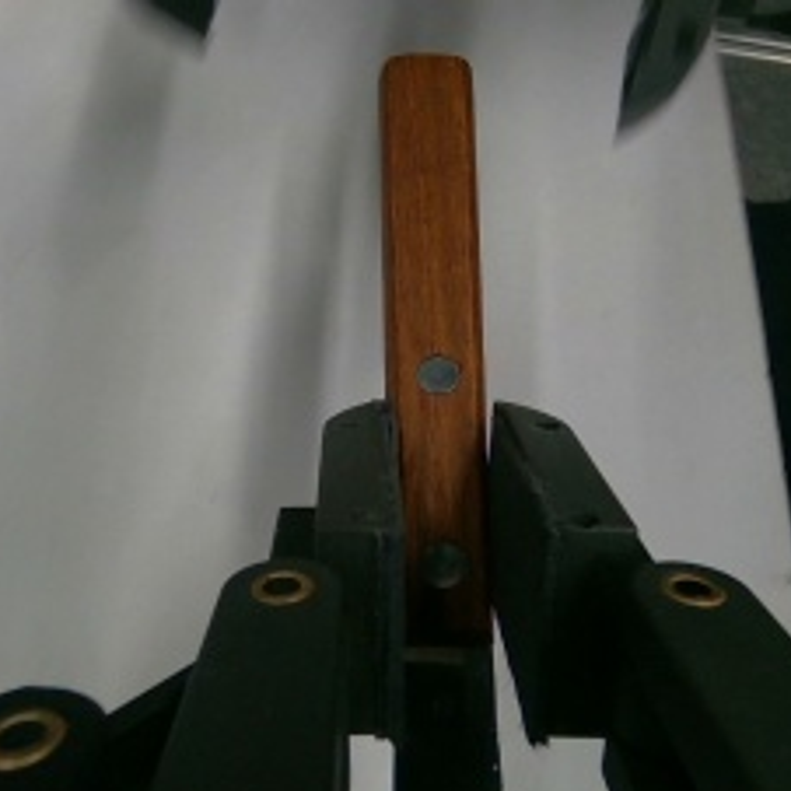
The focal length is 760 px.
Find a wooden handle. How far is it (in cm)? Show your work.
Position in the image: (432, 292)
Edge pixels: (385, 352), (479, 349)
Size in pixels = √((479 − 385)² + (352 − 349)²) = 94 px
Real size ≈ 1.2 cm
Distance from the camera = focal length × real size ÷ size in pixels = 760 × 1.2 ÷ 94 = 9.7 cm
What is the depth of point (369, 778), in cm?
14.1
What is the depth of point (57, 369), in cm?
17.4
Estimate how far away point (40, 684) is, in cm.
14.8
